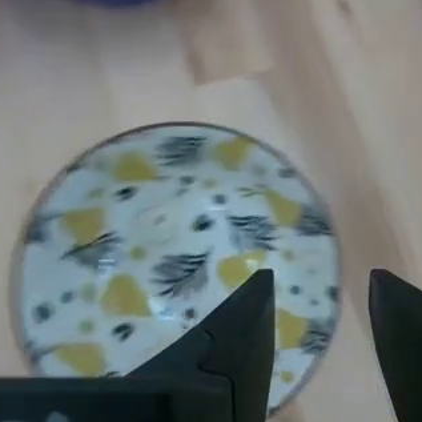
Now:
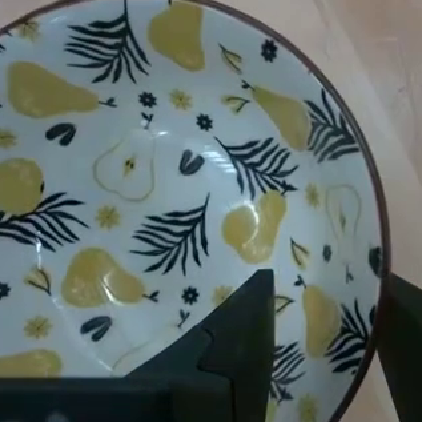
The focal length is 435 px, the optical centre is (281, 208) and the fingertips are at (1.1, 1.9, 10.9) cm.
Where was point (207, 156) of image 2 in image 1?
[216, 220]
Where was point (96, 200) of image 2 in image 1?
[133, 240]
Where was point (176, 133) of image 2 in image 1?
[198, 203]
